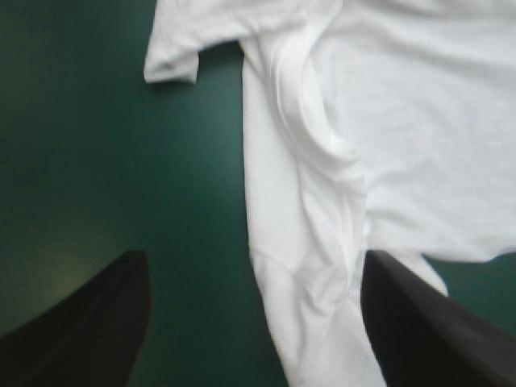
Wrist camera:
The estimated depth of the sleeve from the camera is 0.318 metres.
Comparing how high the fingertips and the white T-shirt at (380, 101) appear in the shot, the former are lower.
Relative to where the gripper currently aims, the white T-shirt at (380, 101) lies 0.102 metres to the right and 0.012 metres up.
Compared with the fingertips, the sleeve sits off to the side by 0.052 metres to the left.
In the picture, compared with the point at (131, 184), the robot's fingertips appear lower.
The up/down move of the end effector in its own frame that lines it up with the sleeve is 0.069 metres up.
